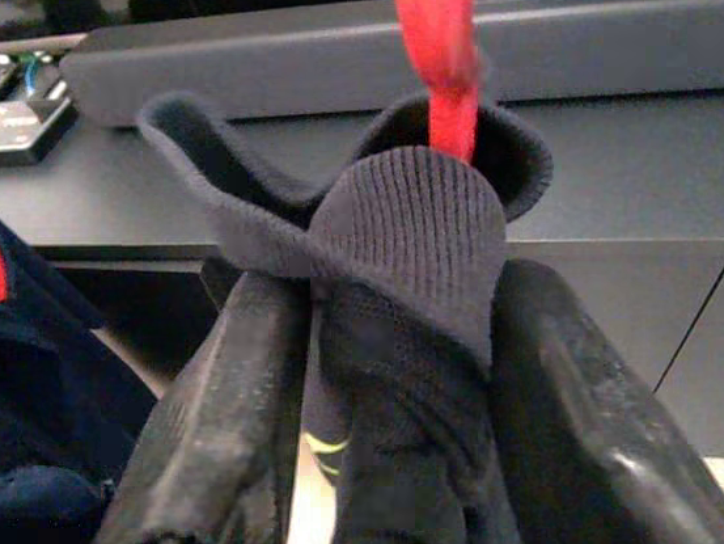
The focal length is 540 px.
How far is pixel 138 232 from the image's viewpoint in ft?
1.322

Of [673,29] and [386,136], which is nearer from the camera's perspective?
[386,136]

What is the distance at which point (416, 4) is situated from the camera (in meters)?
0.057

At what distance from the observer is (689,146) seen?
14.93 inches

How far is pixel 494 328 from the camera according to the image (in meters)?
0.076

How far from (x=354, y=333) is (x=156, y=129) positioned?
0.147 ft

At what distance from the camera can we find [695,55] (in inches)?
15.38

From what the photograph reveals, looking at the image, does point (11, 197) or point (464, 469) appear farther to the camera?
point (11, 197)

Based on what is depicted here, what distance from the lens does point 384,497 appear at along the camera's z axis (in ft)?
0.248

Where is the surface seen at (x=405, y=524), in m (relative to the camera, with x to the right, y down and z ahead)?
(0.006, 0.036, 0.075)

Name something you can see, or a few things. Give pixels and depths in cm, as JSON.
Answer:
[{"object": "red hook", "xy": [437, 20], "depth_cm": 5.8}]

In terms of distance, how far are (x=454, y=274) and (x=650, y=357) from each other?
42.4 centimetres

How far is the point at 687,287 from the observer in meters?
0.355

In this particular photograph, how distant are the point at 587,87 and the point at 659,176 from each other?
103 millimetres

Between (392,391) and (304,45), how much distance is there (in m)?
0.416

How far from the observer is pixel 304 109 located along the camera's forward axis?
0.474 metres

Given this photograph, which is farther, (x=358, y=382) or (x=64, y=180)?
(x=64, y=180)

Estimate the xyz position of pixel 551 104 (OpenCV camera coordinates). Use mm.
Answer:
(158, -140, 433)
